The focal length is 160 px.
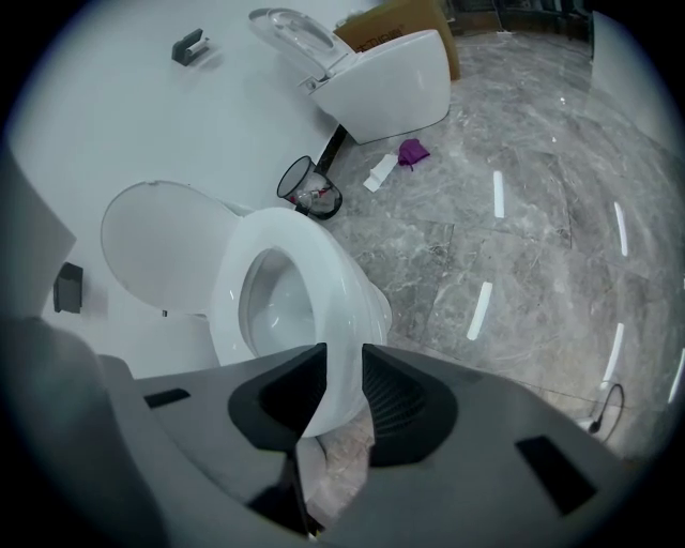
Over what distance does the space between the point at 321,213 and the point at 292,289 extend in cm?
48.7

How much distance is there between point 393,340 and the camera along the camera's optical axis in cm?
48.6

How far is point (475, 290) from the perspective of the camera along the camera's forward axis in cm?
37.8

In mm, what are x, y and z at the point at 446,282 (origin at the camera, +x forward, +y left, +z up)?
(435, -308, -34)

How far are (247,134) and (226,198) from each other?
351 mm

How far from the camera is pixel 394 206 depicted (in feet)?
2.033

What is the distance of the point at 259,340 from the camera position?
398 millimetres

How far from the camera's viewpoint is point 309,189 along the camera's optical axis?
74.0 centimetres

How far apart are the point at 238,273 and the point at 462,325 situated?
620mm

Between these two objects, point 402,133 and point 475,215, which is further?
point 402,133

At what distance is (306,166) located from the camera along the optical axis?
702 millimetres

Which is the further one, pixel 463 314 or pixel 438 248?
pixel 438 248

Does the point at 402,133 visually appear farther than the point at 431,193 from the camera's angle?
Yes

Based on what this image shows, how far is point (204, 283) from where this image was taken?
0.388 meters

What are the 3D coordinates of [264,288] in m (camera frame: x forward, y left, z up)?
(0.450, 0.235, -0.053)

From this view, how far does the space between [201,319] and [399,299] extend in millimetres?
633

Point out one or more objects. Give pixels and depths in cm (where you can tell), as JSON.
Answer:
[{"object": "toilet seat", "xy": [332, 277]}, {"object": "small waste basket", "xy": [310, 186], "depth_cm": 73.5}]

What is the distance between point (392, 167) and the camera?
0.676 m
